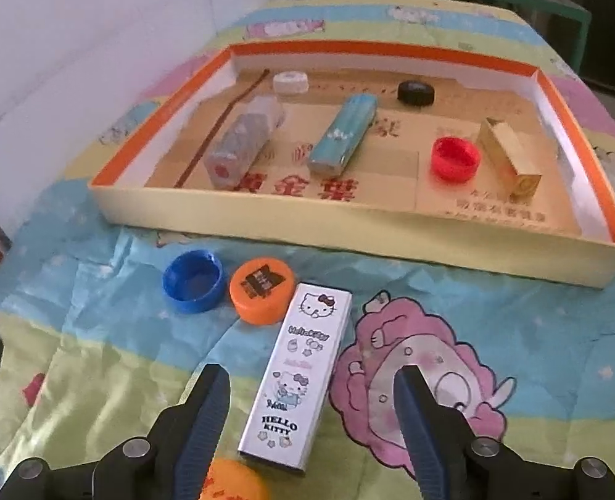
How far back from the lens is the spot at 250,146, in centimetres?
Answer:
23.0 centimetres
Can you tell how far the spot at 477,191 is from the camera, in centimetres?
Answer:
20.8 centimetres
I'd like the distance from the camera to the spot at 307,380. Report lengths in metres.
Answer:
0.136 metres
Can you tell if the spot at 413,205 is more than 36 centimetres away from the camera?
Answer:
nope
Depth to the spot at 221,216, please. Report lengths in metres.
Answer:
0.186 metres
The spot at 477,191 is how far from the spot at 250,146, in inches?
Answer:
5.5 inches
